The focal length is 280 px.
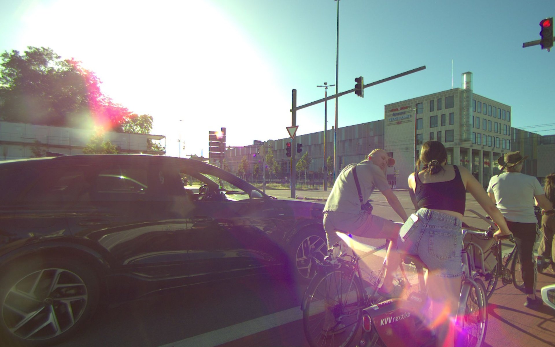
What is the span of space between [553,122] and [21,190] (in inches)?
1441

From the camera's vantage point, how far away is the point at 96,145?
2535 centimetres

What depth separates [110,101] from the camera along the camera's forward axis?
50.9 meters

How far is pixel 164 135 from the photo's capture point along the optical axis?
47.6 m

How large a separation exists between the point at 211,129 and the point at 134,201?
30.9 m

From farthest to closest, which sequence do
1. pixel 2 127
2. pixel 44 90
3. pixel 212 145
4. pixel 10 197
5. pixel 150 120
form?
pixel 150 120
pixel 44 90
pixel 2 127
pixel 212 145
pixel 10 197

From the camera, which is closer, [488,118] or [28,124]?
[28,124]

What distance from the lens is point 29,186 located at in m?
2.50

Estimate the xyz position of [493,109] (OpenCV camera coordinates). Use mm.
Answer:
(52537, -15640, 69865)

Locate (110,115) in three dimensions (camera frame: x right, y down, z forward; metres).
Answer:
(-31.43, -10.66, 52.79)

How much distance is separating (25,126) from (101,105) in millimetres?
12695

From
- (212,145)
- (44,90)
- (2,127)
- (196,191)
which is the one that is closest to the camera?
(196,191)

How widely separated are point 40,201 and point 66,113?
5433 cm

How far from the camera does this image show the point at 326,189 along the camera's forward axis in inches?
101

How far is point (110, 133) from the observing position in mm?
43247

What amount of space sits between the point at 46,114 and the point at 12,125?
1357cm

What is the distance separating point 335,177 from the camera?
8.72 ft

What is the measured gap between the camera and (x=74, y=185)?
2591 millimetres

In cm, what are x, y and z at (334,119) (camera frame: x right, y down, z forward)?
(378, -377, 1980)

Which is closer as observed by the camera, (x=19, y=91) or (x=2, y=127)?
(x=2, y=127)

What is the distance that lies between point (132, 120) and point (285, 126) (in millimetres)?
57988

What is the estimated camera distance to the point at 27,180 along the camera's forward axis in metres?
2.59

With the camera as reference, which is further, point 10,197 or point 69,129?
point 69,129
